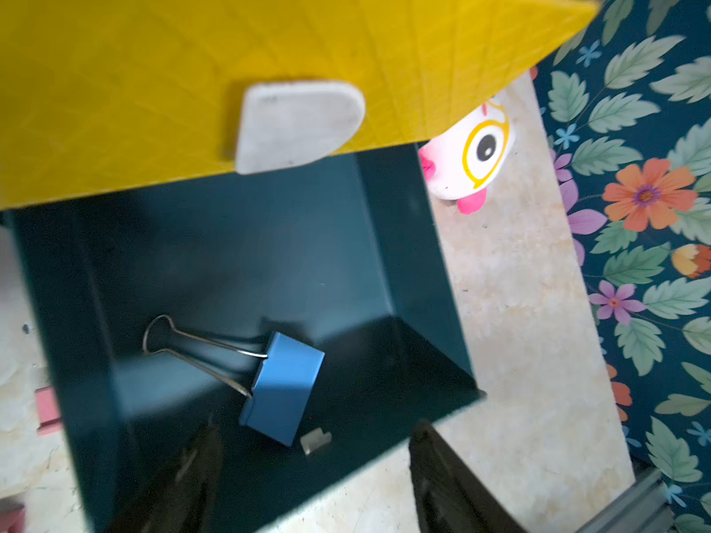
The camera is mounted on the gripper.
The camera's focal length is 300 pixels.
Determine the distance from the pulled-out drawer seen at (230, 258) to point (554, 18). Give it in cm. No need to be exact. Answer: 16
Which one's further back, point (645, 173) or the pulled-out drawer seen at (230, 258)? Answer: point (645, 173)
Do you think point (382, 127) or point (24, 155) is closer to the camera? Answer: point (24, 155)
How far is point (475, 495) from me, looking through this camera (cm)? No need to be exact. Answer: 7
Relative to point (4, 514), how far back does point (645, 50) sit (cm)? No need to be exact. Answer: 28
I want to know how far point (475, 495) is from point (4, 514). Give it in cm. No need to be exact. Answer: 28
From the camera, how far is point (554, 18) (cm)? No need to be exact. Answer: 9
